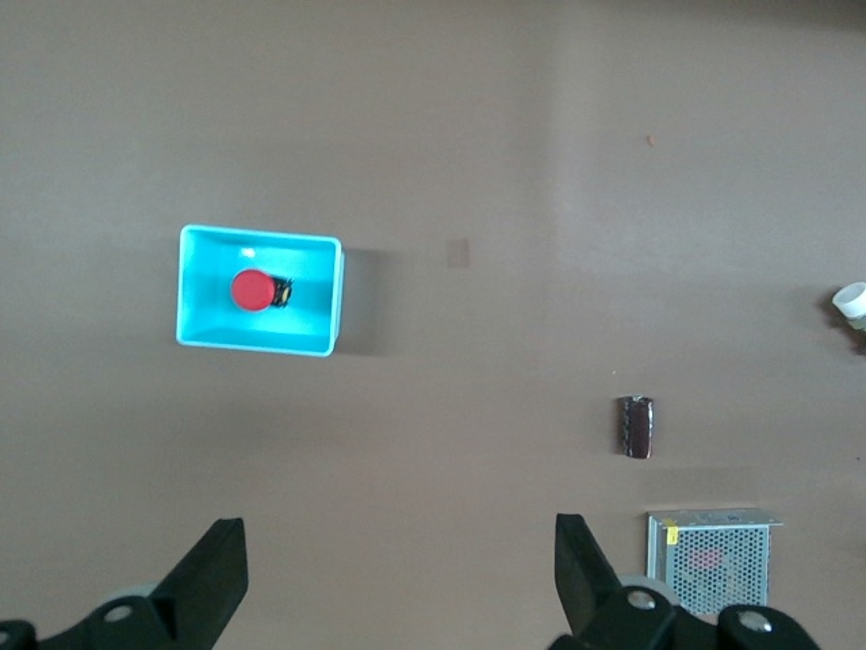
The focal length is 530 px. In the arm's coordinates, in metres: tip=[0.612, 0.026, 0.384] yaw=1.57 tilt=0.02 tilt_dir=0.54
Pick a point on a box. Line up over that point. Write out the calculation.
Box: at (321, 302)
Where the gripper would land: (424, 350)
Gap right in the image ≈ -0.106 m
Gap up in the image ≈ 0.054 m
Image right, in the arm's axes = (cos(yaw), sin(yaw)) = (cos(1.57), sin(1.57)) = (0.001, 1.000)
Image up, in the arm's axes = (-sin(yaw), cos(yaw)) = (-1.000, 0.001)
Move = gap right · image right + gap up · image up = -0.106 · (0.001, 1.000) + 0.054 · (-1.000, 0.001) = (-0.054, -0.106) m
New position = tip + move = (0.612, 0.026) + (-0.054, -0.106) = (0.558, -0.080) m
Length of the move = √((-0.054)² + (-0.106)²) = 0.119 m
Lined up before the move (within 0.02 m)? 0.119 ≥ 0.02, so no
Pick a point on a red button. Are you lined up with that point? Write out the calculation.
Red button: at (251, 290)
Where the gripper would land: (424, 350)
Gap right in the image ≈ -0.151 m
Gap up in the image ≈ 0.070 m
Image right, in the arm's axes = (cos(yaw), sin(yaw)) = (cos(1.57), sin(1.57)) = (0.001, 1.000)
Image up, in the arm's axes = (-sin(yaw), cos(yaw)) = (-1.000, 0.001)
Move = gap right · image right + gap up · image up = -0.151 · (0.001, 1.000) + 0.070 · (-1.000, 0.001) = (-0.070, -0.151) m
New position = tip + move = (0.612, 0.026) + (-0.070, -0.151) = (0.542, -0.125) m
Length of the move = √((-0.070)² + (-0.151)²) = 0.166 m
Lined up (within 0.02 m)? 0.166 ≥ 0.02, so no
